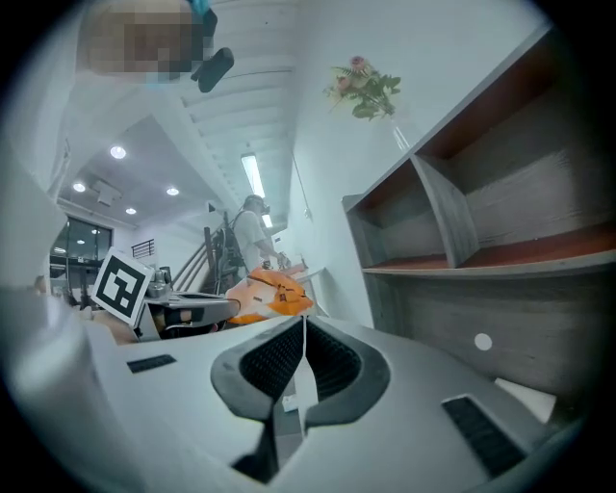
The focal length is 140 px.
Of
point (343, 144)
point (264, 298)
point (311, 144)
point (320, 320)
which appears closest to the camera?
point (320, 320)

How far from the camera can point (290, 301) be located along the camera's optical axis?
7.99 inches

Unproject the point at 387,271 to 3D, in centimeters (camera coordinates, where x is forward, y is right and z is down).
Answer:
(35.2, 20.9, 6.5)

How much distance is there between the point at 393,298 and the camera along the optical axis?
1.580ft

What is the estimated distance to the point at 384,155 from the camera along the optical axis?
402 mm

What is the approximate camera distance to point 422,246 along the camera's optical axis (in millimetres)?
350

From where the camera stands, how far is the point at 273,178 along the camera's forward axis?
2767 millimetres

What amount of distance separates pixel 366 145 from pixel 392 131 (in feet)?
0.471

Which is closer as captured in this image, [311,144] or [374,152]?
[374,152]

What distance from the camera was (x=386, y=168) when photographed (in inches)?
16.27

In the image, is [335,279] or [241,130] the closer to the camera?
[335,279]

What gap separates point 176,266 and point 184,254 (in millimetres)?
430

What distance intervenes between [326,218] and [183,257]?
3.571 meters

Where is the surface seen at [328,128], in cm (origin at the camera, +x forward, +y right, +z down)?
(68.7, 11.8, -66.6)

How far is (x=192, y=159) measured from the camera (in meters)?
1.490

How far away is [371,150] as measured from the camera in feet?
1.483

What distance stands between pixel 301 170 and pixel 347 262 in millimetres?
1144

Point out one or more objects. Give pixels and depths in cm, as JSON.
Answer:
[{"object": "pack", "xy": [270, 295], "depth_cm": 20.4}]
